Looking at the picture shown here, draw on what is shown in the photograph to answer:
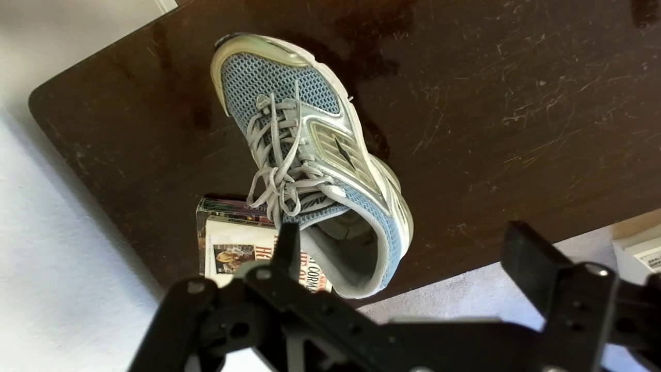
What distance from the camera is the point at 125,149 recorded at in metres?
0.515

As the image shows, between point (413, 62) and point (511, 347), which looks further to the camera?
point (413, 62)

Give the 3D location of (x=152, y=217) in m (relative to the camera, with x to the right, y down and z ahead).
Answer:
(-0.266, 0.042, 0.558)

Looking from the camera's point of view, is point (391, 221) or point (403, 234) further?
point (403, 234)

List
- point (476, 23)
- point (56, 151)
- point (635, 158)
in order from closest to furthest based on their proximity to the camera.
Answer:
point (476, 23), point (635, 158), point (56, 151)

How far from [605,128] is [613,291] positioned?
1.521 feet

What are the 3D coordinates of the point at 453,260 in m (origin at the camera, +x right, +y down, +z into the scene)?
(0.177, 0.107, 0.561)

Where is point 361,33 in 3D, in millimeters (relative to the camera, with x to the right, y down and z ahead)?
(33, -181, 441)

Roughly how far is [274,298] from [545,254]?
0.093 metres

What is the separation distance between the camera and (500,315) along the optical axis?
5.351ft

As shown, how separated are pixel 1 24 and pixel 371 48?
44.3 cm

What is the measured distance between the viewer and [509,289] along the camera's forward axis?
156.4 centimetres

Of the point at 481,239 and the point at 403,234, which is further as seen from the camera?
the point at 481,239

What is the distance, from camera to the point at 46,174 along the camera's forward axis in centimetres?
52.8

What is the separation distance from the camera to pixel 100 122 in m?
0.500

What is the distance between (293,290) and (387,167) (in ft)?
1.200

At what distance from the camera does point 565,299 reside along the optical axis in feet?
0.311

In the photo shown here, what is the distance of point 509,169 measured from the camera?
1.640 ft

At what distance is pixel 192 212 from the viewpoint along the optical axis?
552mm

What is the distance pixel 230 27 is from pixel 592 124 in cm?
45.8

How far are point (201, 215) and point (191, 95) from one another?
15.9 centimetres

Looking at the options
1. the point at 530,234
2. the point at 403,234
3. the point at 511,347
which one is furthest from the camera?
the point at 403,234

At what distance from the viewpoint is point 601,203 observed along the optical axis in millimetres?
514
